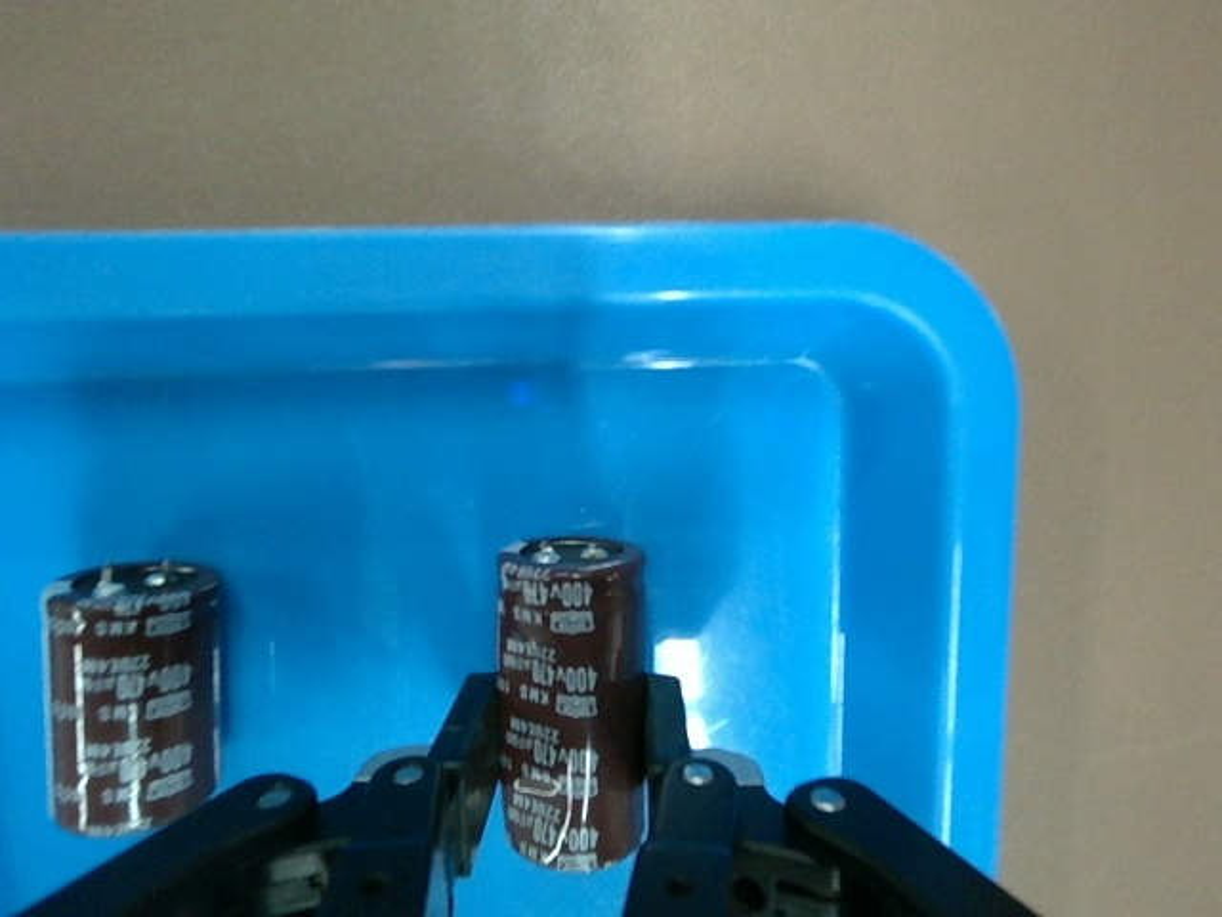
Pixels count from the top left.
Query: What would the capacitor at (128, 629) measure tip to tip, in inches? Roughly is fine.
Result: about 2 in
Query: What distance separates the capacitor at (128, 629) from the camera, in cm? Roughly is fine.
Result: about 14 cm
